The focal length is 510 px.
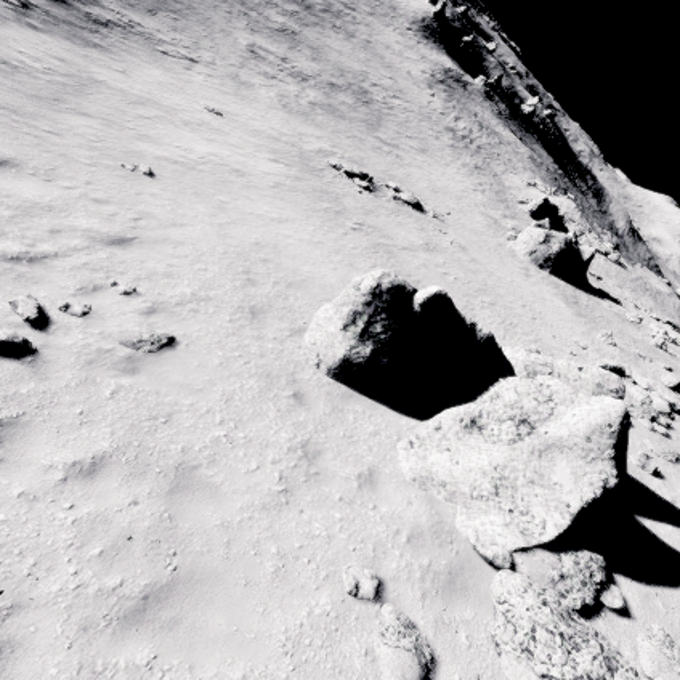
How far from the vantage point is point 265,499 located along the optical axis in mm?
7266

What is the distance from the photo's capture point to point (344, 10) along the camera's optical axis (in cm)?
6912

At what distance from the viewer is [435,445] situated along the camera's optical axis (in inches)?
369

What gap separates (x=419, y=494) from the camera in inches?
336

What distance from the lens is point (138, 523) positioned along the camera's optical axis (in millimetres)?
6216

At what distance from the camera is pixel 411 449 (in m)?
9.27

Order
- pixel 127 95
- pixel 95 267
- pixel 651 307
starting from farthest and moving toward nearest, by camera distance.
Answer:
pixel 651 307 > pixel 127 95 > pixel 95 267

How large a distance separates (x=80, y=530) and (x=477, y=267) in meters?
20.6

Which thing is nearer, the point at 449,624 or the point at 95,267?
the point at 449,624

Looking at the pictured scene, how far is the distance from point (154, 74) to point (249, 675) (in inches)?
1050

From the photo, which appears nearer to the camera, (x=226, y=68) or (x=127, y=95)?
(x=127, y=95)

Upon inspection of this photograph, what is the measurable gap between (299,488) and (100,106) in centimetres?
1634

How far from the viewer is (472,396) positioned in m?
10.5

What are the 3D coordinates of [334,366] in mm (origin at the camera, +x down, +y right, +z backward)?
(576, -100, -10453)

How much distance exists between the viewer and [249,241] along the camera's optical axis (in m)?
14.7

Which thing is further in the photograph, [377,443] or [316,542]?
[377,443]

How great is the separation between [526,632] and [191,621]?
438 cm

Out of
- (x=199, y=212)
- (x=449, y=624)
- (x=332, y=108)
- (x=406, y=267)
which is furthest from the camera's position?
(x=332, y=108)

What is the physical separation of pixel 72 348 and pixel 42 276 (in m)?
2.06

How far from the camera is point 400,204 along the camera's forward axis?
27.9 meters

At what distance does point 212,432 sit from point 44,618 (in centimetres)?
340

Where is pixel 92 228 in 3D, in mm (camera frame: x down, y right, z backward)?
(-2385, -5400, -11578)

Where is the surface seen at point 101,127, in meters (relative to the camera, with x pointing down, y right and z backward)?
(-6.56, -7.42, -16.81)
